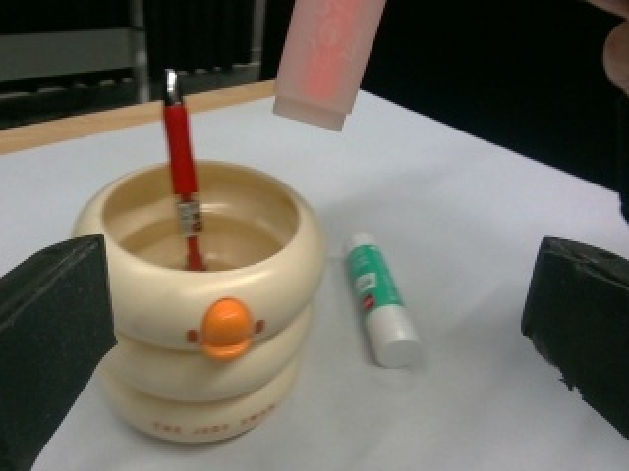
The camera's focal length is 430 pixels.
- How much jaw opening does the orange duck bill require?
a) 1.7 centimetres
b) 3.1 centimetres
- a)
- Which is the more distant of the red pen and the green-and-white glue stick?
a) the green-and-white glue stick
b) the red pen
- a)
